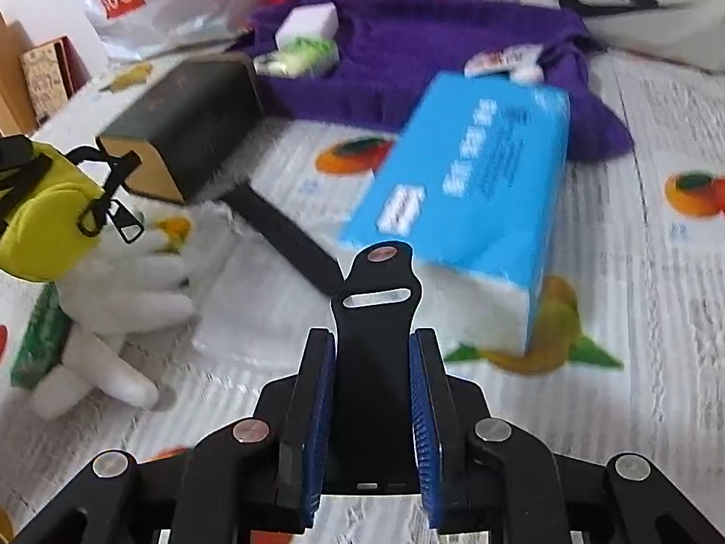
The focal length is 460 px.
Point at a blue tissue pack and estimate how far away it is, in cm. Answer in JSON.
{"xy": [467, 187], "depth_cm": 20.5}
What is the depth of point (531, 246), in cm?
18.2
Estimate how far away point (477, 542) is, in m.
0.148
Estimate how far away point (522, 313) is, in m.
0.182
